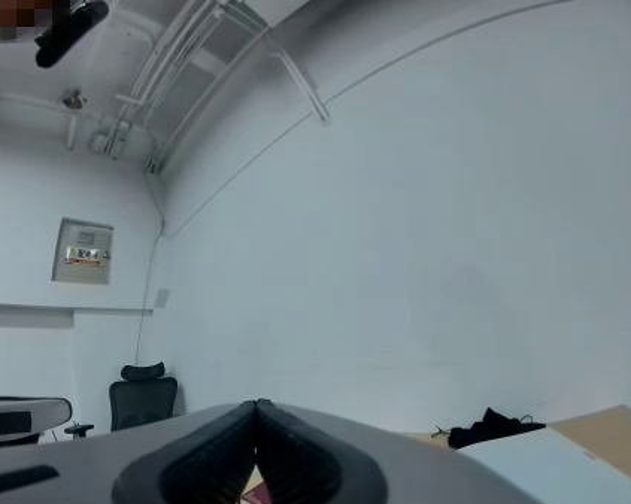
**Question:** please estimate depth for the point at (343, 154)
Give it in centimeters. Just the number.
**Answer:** 93.2

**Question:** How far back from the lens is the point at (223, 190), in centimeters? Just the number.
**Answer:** 137.0

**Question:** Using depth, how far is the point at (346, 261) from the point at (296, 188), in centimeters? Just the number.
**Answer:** 42.7

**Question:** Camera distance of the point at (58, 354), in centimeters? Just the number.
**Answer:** 83.6

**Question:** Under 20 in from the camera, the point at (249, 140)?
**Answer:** no

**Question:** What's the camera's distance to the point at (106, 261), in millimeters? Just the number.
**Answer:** 1326

